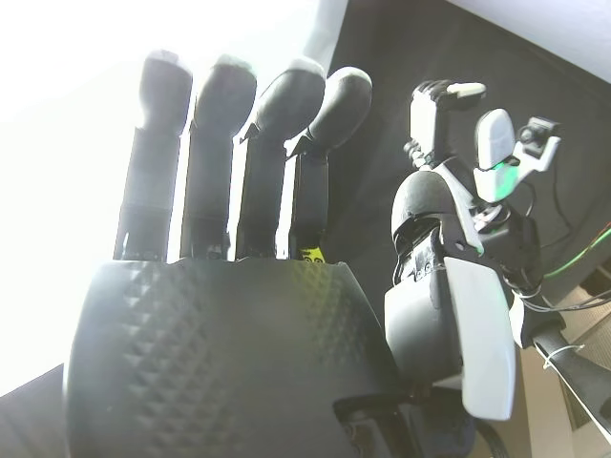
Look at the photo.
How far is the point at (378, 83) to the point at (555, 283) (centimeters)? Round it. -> 88 cm.
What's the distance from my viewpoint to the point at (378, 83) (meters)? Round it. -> 0.79 m.
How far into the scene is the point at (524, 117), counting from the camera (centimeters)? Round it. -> 80 cm.
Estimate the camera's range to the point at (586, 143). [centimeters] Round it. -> 80 cm.
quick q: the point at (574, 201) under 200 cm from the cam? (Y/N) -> Y.
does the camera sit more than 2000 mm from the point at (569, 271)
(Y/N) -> N.
